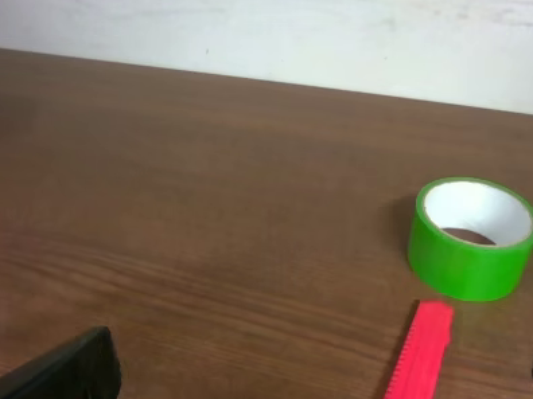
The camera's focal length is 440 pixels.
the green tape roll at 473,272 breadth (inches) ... 3.2
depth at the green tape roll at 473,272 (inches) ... 11.9
